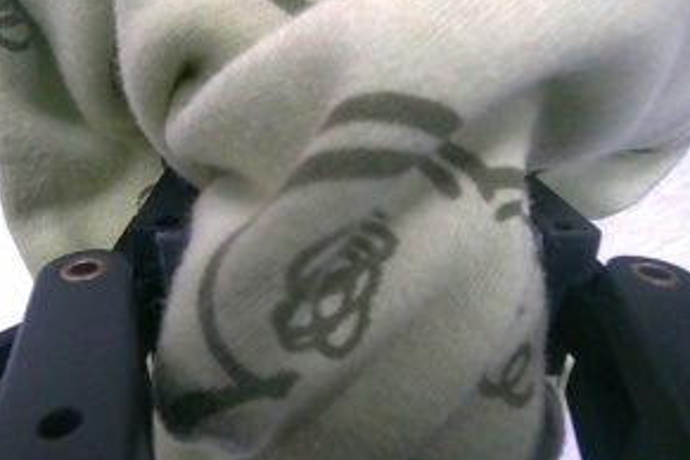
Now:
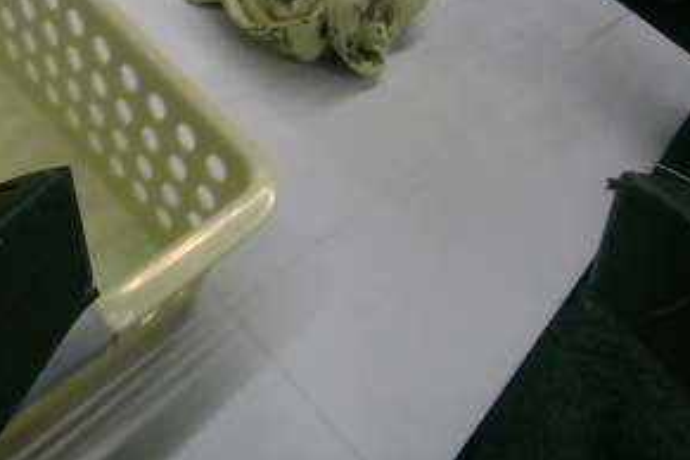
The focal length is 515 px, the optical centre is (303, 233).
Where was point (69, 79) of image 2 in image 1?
out of view
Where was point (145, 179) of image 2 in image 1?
out of view
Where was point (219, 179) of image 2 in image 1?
out of view
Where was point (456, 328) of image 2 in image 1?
out of view
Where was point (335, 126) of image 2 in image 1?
out of view
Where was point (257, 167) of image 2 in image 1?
out of view
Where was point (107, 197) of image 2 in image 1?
out of view
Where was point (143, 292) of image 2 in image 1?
out of view
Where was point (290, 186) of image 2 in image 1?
out of view
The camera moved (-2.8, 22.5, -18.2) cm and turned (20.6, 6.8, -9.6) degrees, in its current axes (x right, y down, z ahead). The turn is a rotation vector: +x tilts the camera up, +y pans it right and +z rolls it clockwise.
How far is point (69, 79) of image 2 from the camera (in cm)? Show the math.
In image 1: out of view, so can't triangulate
Estimated depth ≈ 20.0 cm
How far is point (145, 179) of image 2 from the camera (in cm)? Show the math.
In image 1: out of view, so can't triangulate
Estimated depth ≈ 19.7 cm
